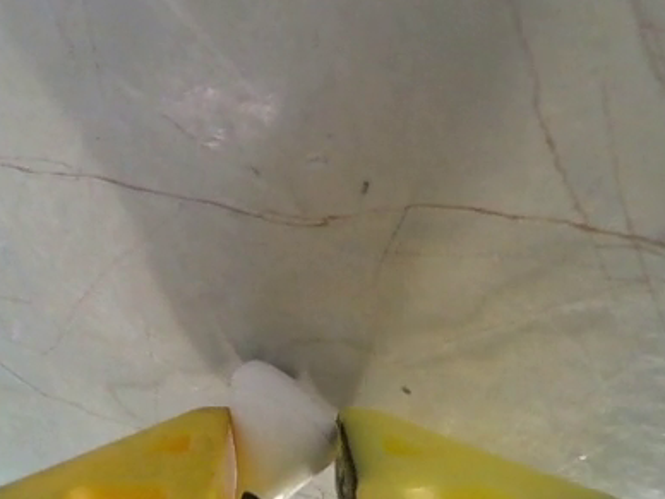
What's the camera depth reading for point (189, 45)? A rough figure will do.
7cm
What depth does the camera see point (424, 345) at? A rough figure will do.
8cm
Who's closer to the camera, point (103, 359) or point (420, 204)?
point (420, 204)
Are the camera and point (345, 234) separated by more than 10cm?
nope
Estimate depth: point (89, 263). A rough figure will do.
9cm
